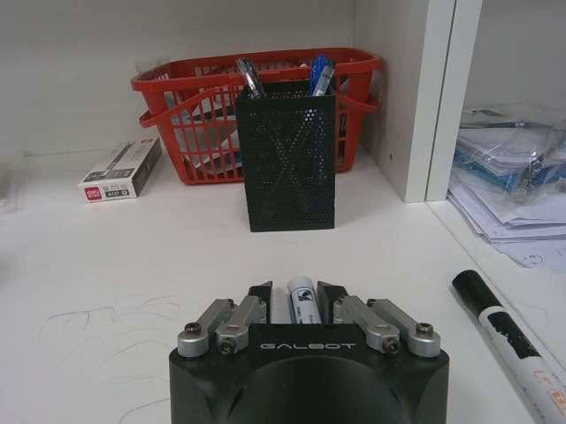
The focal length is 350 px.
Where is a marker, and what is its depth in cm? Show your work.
Location: (301, 301)
Edges: (291, 303), (315, 299)
Apparent span = sqrt((315 - 291)^2 + (303 - 299)^2) = 24 px
Physical span ≈ 1.4 cm
Depth = focal length * physical span / apparent span = 350 * 1.4 / 24 = 20.4 cm
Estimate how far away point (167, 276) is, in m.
0.256
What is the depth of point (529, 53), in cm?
48.2
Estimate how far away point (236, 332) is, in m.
0.122
